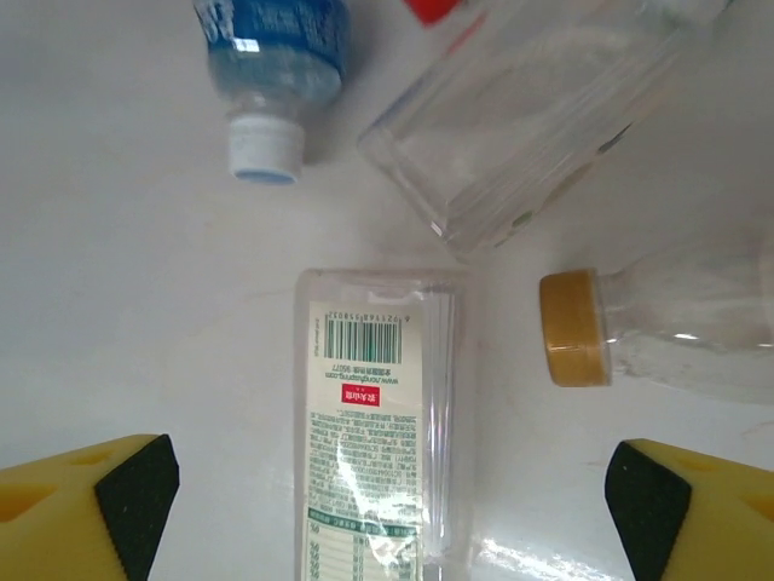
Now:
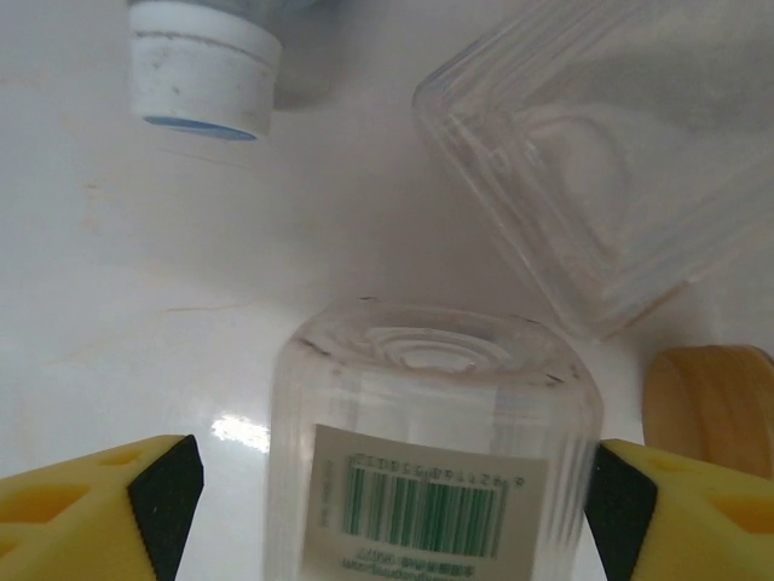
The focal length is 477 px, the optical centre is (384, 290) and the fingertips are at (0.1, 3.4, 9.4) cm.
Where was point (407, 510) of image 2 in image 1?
[354, 339]
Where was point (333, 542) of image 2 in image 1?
[321, 364]
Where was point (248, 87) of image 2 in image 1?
[286, 152]
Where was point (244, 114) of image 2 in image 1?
[284, 166]
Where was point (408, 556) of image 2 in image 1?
[356, 366]
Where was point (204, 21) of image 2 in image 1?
[263, 123]
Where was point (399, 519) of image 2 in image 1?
[351, 345]
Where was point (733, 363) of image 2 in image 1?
[570, 277]
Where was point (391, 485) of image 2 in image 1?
[345, 326]
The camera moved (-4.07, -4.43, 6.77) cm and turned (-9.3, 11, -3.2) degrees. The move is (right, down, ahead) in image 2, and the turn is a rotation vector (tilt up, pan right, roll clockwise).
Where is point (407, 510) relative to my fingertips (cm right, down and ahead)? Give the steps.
In image 1: (354, 339)
Lens distortion: small
Corrected for the turn = (354, 339) rotated by (9.3, -11, 3.2) degrees = (259, 257)
Disparity in y = 257 - 510 = -253 px
Pixels from centre = 257 - 290 = -33 px
Depth = (focal length * move down - pixels from centre * move ahead) / disparity = (477 * (-4.43) - (-33) * 6.77) / (-253) = (-2113.11 - (-223.41)) / (-253) = -1889.7 / (-253) = 7.5 cm
Right of the camera = (x - centre x) * depth / focal length = (407 - 384) * 7.5 / 477 = 0.4 cm
Down from the camera = (y - centre y) * depth / focal length = (510 - 290) * 7.5 / 477 = 3.5 cm
From the fingertips = (right, down, depth) - fingertips = (0.4, 3.5, 7.5) - (0.1, 3.4, 9.4) = (0.3, 0.1, -1.9) cm
Is that point where the fingertips would close? yes
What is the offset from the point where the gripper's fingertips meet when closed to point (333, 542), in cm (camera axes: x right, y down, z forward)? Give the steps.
In image 1: (321, 364)
Lens distortion: small
Corrected for the turn = (321, 364) rotated by (9.3, -11, 3.2) degrees = (223, 281)
Disparity in y = 281 - 542 = -261 px
Pixels from centre = 281 - 290 = -9 px
Depth = (focal length * move down - pixels from centre * move ahead) / disparity = (477 * (-4.43) - (-9) * 6.77) / (-261) = (-2113.11 - (-60.93)) / (-261) = -2052.18 / (-261) = 7.9 cm
Right of the camera = (x - centre x) * depth / focal length = (333 - 384) * 7.9 / 477 = -0.8 cm
Down from the camera = (y - centre y) * depth / focal length = (542 - 290) * 7.9 / 477 = 4.2 cm
From the fingertips = (right, down, depth) - fingertips = (-0.8, 4.2, 7.9) - (0.1, 3.4, 9.4) = (-0.9, 0.8, -1.5) cm
Is that point where the fingertips would close? yes
